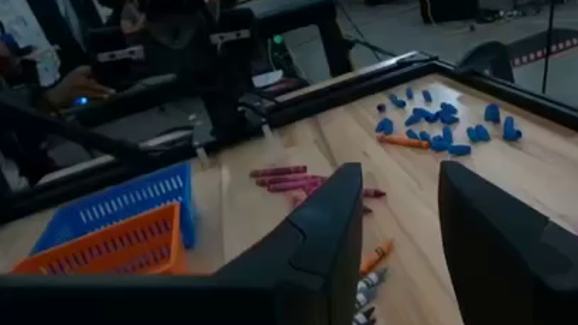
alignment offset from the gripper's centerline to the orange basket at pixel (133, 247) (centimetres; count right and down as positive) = [-22.8, 23.2]
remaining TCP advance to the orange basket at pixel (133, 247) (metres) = 0.267
